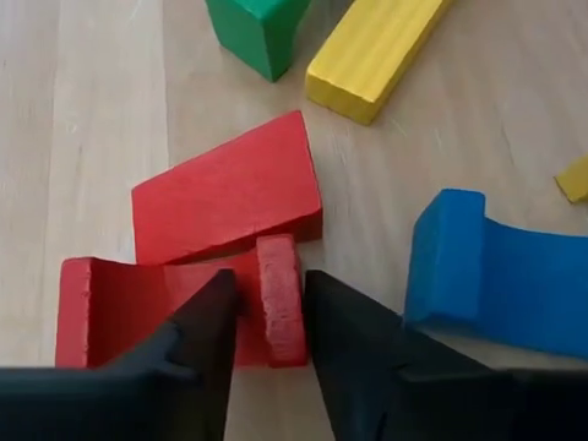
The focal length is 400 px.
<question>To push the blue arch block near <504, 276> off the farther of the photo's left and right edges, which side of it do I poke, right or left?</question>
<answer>right</answer>
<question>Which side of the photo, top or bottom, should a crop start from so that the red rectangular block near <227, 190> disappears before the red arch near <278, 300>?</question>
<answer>top</answer>
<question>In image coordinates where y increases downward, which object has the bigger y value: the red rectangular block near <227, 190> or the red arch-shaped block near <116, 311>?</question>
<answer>the red arch-shaped block</answer>
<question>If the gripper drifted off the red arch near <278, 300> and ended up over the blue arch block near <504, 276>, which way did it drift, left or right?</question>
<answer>right</answer>
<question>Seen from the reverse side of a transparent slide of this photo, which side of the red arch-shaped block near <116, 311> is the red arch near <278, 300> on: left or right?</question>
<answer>left</answer>
